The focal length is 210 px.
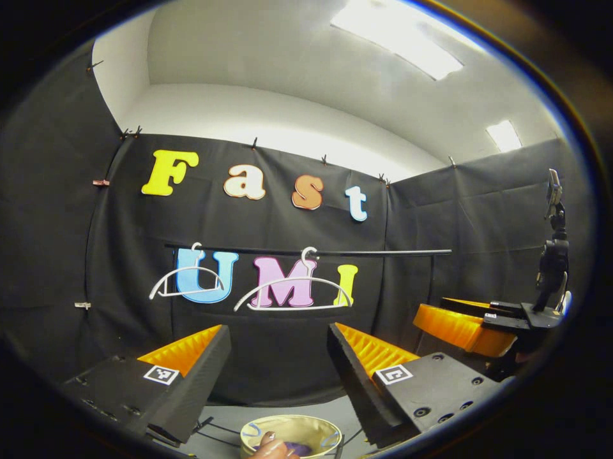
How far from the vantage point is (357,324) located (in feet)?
3.757

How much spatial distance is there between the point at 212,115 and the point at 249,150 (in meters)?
0.642

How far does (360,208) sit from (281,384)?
1341 mm

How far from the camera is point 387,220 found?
1217mm

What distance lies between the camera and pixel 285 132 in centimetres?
150.0

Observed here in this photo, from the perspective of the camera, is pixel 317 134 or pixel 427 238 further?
pixel 317 134

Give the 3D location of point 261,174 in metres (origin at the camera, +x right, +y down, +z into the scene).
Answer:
(-0.244, -0.351, 1.077)

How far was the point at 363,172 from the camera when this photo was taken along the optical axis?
1456mm

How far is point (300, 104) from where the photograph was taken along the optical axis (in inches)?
66.75

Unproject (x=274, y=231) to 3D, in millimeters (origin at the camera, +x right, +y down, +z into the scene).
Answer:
(-163, 9, 1043)

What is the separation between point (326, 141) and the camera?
1662mm

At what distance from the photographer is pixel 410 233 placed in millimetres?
1126

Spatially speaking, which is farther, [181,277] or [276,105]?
[276,105]

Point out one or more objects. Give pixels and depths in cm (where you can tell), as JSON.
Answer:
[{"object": "rail", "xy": [355, 253], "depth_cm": 51.8}, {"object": "purple clothes", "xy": [297, 448]}]

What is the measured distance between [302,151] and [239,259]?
92.7 cm

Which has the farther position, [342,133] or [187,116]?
[342,133]

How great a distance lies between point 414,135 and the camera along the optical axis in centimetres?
210.4

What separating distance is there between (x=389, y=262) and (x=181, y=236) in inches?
49.07
